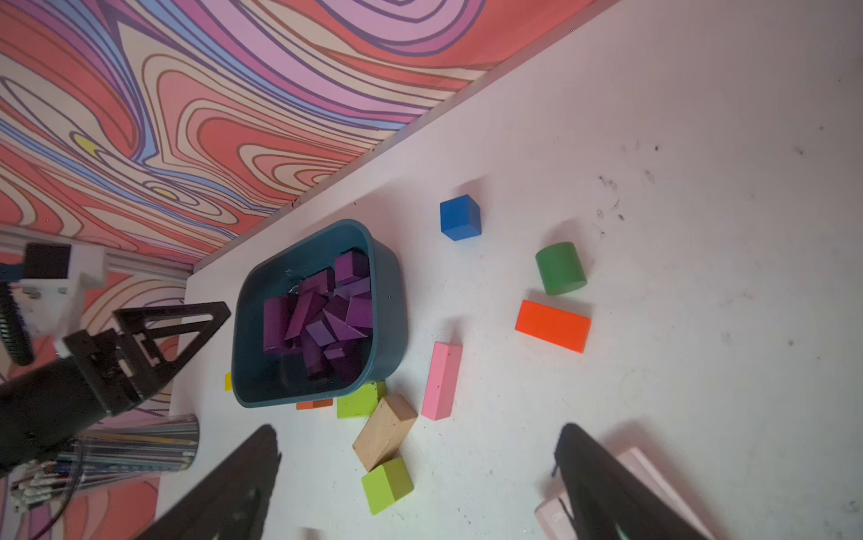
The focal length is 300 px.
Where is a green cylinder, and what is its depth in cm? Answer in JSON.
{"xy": [558, 263], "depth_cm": 22.9}
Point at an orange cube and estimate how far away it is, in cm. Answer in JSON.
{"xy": [558, 327], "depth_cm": 23.4}
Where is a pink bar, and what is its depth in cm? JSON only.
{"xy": [447, 353], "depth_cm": 26.6}
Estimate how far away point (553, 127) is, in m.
0.28
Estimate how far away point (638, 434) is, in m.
0.20
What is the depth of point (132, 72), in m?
0.33
